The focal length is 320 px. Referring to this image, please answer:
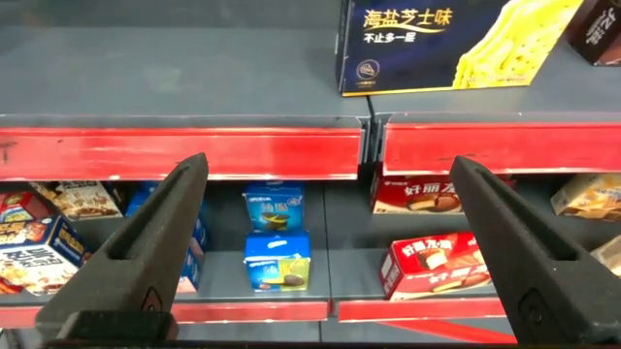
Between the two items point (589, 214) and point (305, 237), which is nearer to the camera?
point (305, 237)

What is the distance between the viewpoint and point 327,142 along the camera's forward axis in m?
0.225

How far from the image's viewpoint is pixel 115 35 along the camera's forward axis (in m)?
0.311

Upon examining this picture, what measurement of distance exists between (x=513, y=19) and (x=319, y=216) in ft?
1.622

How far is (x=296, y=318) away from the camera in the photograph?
0.562 meters

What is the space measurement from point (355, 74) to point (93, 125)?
7.46 inches

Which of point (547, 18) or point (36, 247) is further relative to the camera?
point (36, 247)

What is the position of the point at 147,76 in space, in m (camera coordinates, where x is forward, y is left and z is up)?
(0.262, 0.135, 0.082)

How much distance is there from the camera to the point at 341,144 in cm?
22.6

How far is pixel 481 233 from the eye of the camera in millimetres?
101

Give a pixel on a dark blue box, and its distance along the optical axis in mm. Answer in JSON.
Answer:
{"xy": [451, 44], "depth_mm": 216}

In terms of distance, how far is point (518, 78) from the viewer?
0.243 metres

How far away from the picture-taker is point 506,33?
21.4cm

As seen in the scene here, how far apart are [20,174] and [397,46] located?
0.947 feet

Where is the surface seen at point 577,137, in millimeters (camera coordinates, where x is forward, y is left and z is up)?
(227, -193, 27)

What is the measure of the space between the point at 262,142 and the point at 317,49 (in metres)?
0.120

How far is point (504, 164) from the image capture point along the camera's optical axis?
23.8cm

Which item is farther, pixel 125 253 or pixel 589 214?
pixel 589 214
